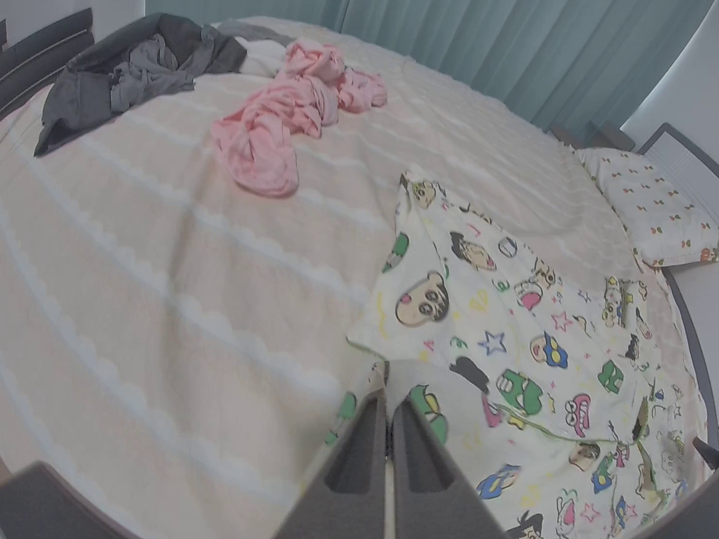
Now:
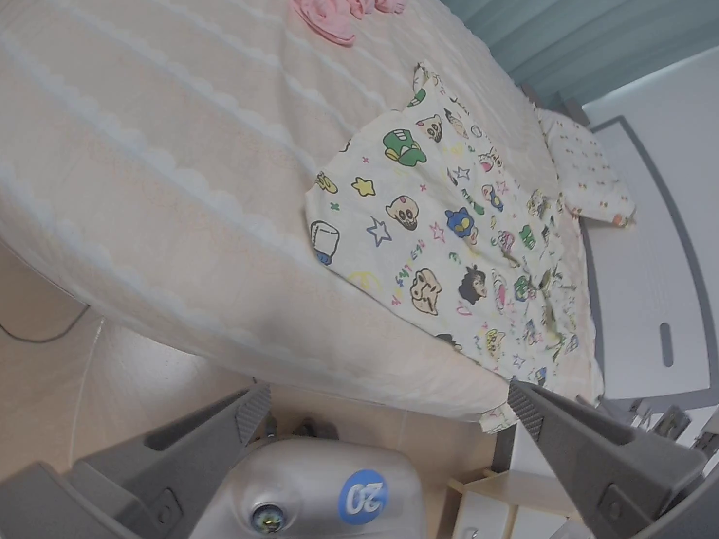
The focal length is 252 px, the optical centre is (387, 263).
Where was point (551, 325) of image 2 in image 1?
[649, 484]
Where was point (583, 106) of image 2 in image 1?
[622, 127]
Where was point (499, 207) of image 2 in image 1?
[561, 363]
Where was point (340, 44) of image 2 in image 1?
[275, 197]
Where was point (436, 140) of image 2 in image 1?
[438, 319]
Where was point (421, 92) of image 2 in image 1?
[402, 236]
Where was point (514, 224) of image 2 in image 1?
[588, 369]
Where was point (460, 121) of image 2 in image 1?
[479, 244]
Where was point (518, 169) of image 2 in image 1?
[580, 260]
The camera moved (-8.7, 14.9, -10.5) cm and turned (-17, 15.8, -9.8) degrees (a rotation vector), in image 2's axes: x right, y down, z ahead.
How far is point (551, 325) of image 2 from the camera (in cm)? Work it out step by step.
Match in image 1: (649, 484)
Lens distortion: too large to triangulate
Depth by eye: about 41.7 cm
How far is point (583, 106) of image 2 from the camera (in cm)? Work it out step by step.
Match in image 1: (622, 127)
Lens distortion: too large to triangulate
Depth by eye: about 123.1 cm
